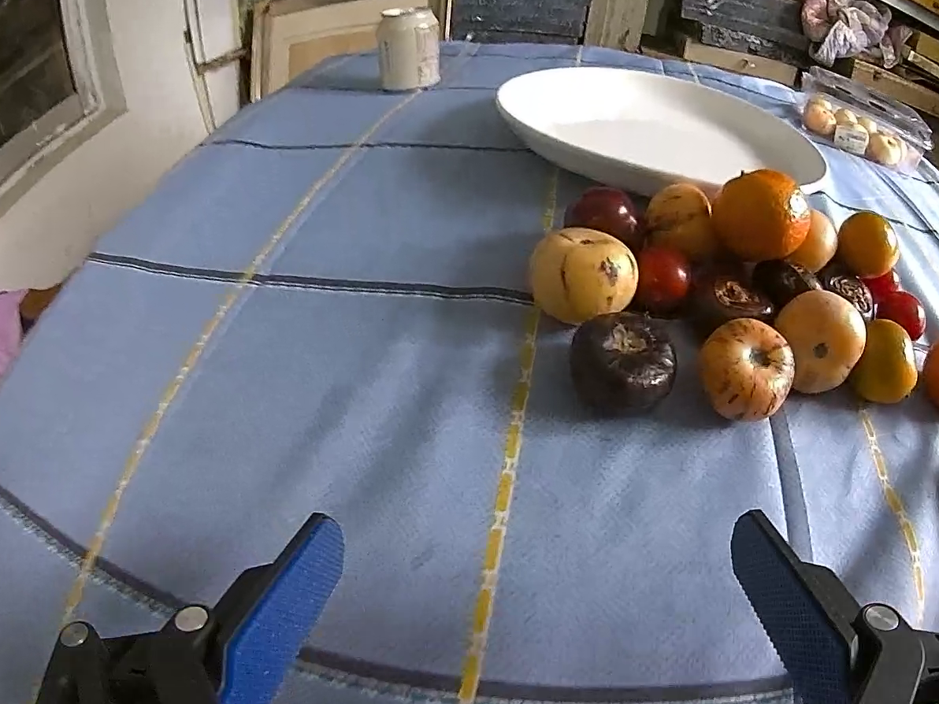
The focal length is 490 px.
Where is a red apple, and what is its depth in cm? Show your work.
Location: (604, 207)
Edges: (574, 202), (641, 223)
Apparent size = √((641 − 574)² + (223 − 202)²) = 70 px
Real size ≈ 3.3 cm
Distance = focal length × real size ÷ apparent size = 490 × 3.3 ÷ 70 = 23.1 cm
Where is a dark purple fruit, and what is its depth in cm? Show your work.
Location: (621, 353)
Edges: (570, 368), (676, 359)
Apparent size = √((676 − 570)² + (368 − 359)²) = 106 px
Real size ≈ 4.1 cm
Distance = focal length × real size ÷ apparent size = 490 × 4.1 ÷ 106 = 19.0 cm
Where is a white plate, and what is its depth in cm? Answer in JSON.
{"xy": [643, 132], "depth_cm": 36.1}
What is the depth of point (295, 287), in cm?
21.7
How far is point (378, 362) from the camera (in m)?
0.19
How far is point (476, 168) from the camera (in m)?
0.30
